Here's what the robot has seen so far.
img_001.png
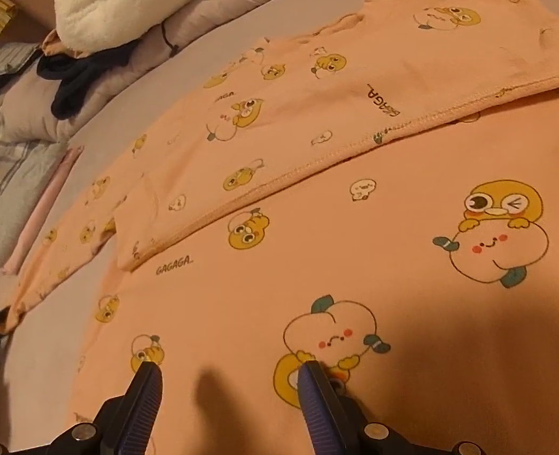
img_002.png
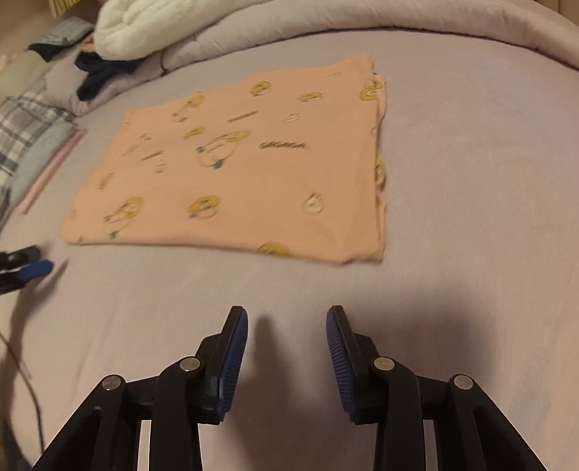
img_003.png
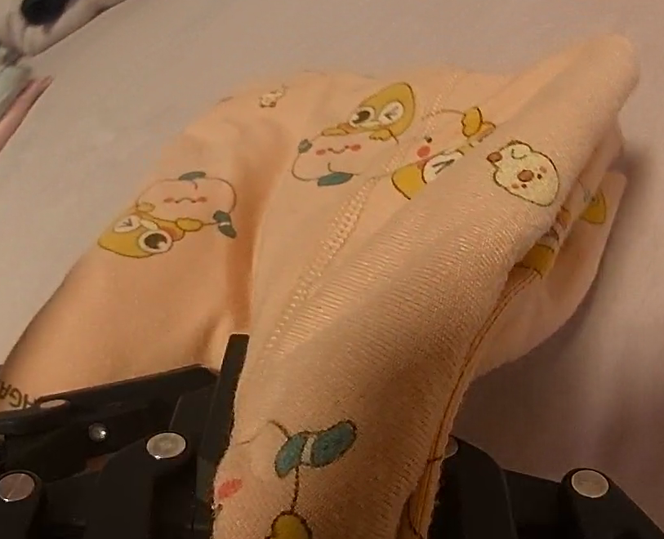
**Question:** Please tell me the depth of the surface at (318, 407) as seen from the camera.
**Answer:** 76mm.

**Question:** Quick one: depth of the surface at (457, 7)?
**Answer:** 226mm.

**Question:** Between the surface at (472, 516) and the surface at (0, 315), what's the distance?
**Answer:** 336mm.

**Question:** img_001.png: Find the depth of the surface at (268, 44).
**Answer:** 274mm.

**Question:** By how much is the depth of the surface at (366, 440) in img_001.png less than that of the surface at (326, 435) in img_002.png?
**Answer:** 30mm.

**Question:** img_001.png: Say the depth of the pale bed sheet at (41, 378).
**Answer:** 207mm.

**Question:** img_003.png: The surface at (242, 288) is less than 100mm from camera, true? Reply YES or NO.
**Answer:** NO.

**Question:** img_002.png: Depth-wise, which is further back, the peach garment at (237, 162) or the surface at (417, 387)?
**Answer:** The peach garment at (237, 162).

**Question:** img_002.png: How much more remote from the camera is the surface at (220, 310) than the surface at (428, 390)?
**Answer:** 80mm.

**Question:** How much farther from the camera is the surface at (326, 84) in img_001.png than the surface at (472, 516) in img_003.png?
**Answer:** 128mm.

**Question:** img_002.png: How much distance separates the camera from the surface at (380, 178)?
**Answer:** 163mm.

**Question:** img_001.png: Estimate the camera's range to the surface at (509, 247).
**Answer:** 94mm.

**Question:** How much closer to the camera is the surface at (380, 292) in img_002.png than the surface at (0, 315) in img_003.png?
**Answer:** 165mm.

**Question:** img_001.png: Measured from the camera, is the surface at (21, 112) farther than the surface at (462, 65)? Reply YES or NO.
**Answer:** YES.

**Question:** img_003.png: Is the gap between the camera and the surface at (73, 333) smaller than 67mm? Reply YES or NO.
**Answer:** NO.

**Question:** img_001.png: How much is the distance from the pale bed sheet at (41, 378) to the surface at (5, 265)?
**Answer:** 332mm.

